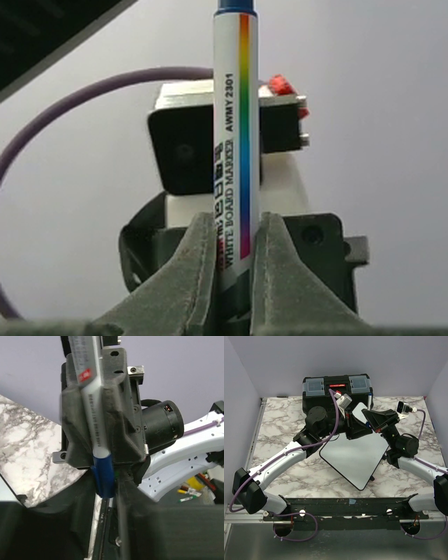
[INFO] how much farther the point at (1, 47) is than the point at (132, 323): 3472 mm
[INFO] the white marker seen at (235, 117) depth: 121 mm
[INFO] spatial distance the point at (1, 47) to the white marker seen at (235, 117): 3780 mm
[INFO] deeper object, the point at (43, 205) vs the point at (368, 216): the point at (43, 205)
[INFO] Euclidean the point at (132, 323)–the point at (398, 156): 725 mm
